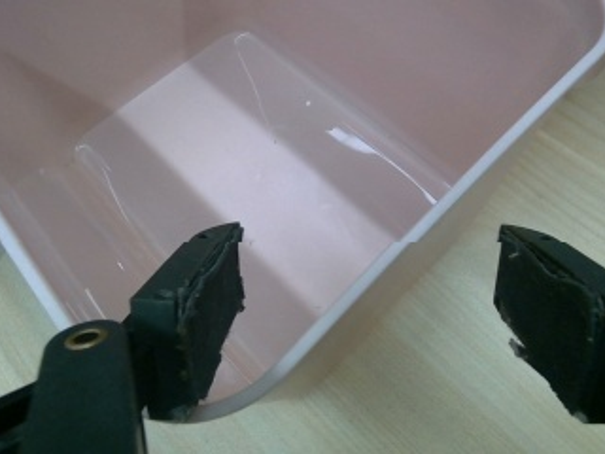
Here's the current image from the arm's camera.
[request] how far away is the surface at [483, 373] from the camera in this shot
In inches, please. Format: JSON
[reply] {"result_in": 7.3}
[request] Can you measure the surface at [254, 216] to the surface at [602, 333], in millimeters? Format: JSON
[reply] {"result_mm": 184}
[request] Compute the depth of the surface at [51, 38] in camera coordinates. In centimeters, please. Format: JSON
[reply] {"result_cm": 21.4}
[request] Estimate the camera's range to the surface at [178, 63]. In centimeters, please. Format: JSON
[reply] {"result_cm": 27.5}
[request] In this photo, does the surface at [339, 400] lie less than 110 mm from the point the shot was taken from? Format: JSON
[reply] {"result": false}
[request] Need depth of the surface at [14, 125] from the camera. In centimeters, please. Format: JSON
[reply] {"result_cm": 22.9}
